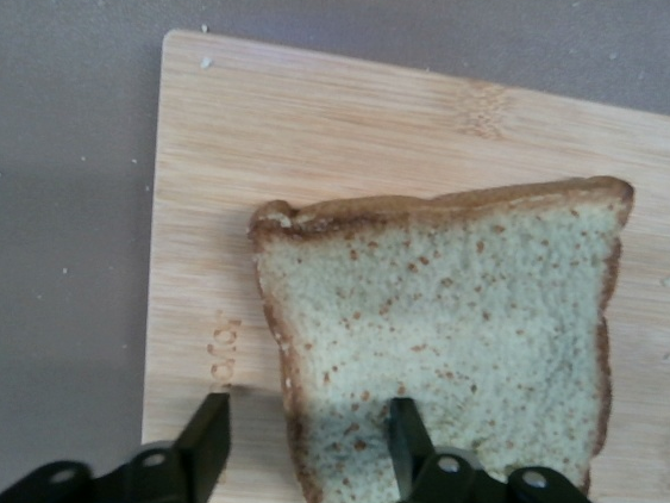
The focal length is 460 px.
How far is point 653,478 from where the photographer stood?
0.609 ft

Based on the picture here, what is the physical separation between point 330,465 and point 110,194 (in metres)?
0.117

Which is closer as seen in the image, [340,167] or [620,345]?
[340,167]

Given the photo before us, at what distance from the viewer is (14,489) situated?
0.104 metres

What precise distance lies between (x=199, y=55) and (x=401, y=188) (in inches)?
2.87

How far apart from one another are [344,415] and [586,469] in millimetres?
90

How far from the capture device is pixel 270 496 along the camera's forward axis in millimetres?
175

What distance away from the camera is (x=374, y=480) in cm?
15.6

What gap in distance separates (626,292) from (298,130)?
129 millimetres

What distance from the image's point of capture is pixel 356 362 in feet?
0.477

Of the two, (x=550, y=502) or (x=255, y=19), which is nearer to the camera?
(x=550, y=502)

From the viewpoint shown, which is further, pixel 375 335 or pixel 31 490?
pixel 375 335

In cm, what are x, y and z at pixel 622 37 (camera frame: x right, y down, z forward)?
(9.9, -7.4, 15.5)

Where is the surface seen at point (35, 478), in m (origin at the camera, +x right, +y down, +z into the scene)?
(-0.068, 0.051, 0.105)

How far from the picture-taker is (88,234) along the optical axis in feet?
0.523

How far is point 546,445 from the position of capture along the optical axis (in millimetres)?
156

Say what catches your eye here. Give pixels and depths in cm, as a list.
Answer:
- wooden cutting board [315,130]: 14.2 cm

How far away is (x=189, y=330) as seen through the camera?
15.6cm
